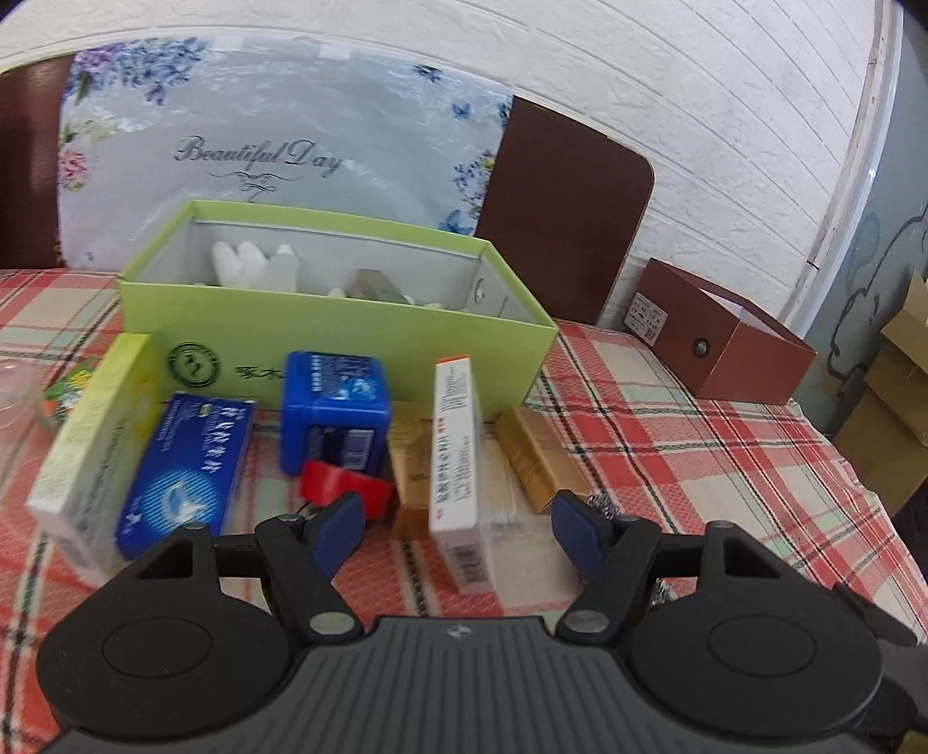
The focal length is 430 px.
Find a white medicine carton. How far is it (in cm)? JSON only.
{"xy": [459, 464], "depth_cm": 17.3}
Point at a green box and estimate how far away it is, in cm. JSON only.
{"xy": [372, 343], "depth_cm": 25.0}
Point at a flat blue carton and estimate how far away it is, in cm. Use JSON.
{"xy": [186, 470], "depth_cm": 18.9}
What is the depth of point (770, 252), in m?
0.60
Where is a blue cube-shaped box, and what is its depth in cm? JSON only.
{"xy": [334, 406], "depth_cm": 21.1}
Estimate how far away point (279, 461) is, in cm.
22.7
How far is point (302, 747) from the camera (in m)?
0.03
